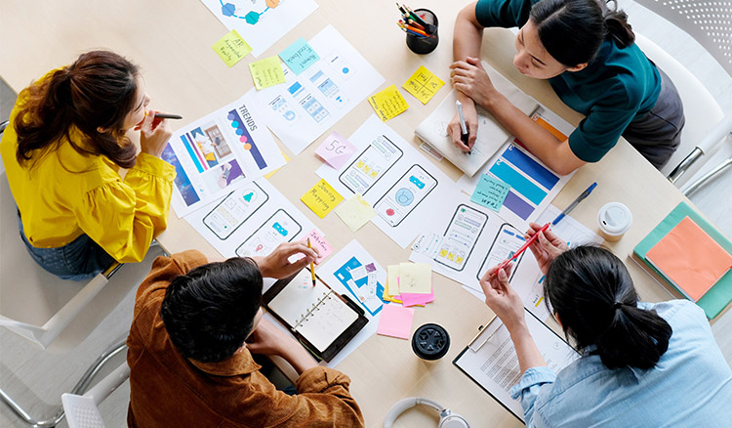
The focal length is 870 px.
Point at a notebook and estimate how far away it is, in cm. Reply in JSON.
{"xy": [485, 126], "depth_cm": 195.7}
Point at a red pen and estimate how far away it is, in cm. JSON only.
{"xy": [523, 247], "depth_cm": 180.8}
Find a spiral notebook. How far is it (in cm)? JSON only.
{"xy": [314, 314], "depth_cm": 179.7}
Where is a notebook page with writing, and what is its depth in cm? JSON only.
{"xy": [327, 321], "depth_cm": 178.9}
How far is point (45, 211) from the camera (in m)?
1.848
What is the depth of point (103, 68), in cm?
170.9
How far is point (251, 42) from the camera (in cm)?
202.8
